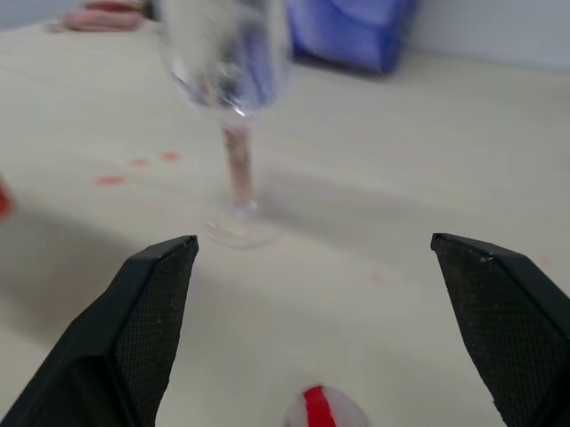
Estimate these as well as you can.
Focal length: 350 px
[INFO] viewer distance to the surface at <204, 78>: 0.210 m
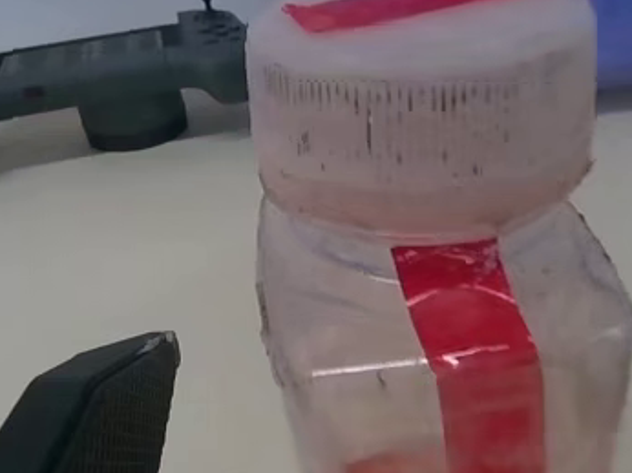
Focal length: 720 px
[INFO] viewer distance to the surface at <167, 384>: 0.098 m
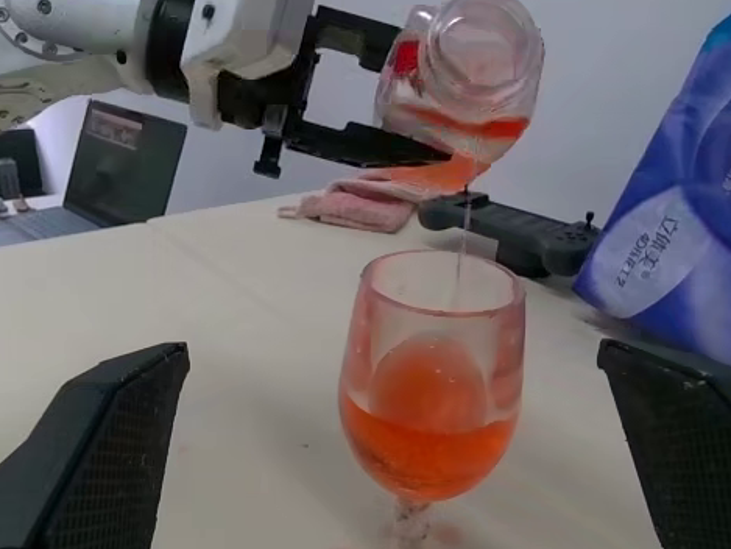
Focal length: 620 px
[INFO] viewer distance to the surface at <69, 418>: 0.069 m
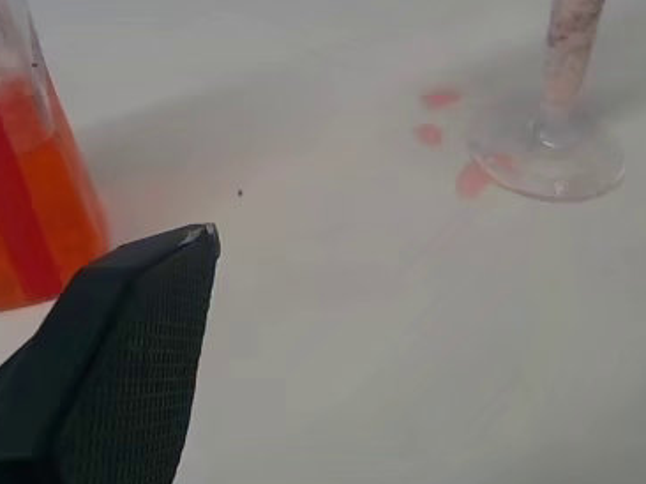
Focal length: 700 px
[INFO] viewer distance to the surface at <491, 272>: 0.252 m
